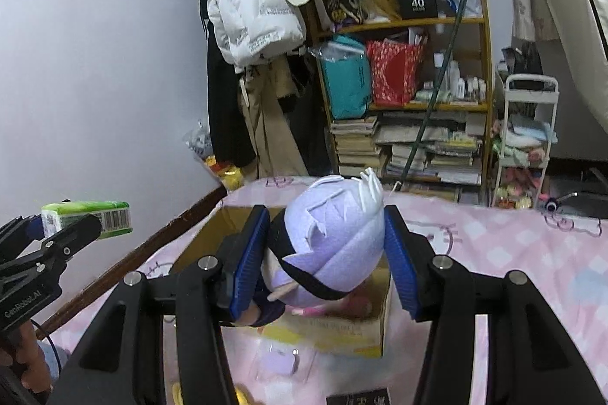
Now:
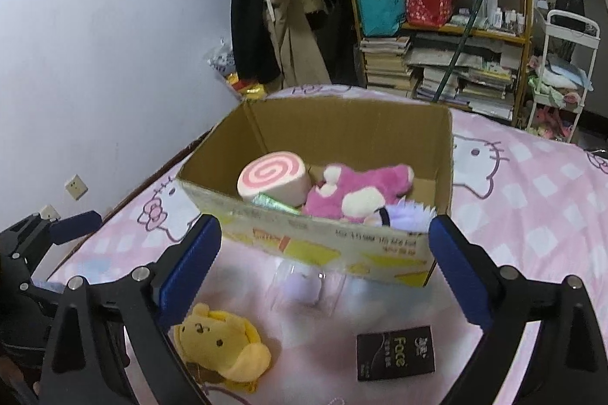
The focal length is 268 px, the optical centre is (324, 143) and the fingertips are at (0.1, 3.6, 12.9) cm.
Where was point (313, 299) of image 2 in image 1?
[289, 370]
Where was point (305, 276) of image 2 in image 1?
[282, 352]
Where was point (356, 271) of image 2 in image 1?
[323, 348]
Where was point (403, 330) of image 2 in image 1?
[365, 392]
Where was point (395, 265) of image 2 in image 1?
[353, 343]
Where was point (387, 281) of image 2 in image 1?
[349, 355]
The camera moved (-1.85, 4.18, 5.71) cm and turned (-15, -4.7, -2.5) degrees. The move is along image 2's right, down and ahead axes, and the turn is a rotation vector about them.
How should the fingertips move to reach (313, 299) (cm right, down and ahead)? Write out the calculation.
Same point in image 1: (289, 370)
Lens distortion: too large to triangulate
Depth by eye ≈ 22.9 cm
Right of the camera ≈ -1.1 cm
Down from the camera ≈ 15.2 cm
From the fingertips = (right, down, depth) - fingertips = (-1.1, 15.2, 22.9) - (0.1, 3.6, 12.9) = (-1.2, 11.6, 10.0) cm
Between the fingers? no
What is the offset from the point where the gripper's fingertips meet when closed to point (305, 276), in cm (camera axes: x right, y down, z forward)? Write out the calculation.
Same point in image 1: (282, 352)
Lens distortion: too large to triangulate
Depth by eye ≈ 25.0 cm
Right of the camera ≈ -1.9 cm
Down from the camera ≈ 13.7 cm
From the fingertips = (right, down, depth) - fingertips = (-1.9, 13.7, 25.0) - (0.1, 3.6, 12.9) = (-2.0, 10.1, 12.1) cm
Between the fingers? no
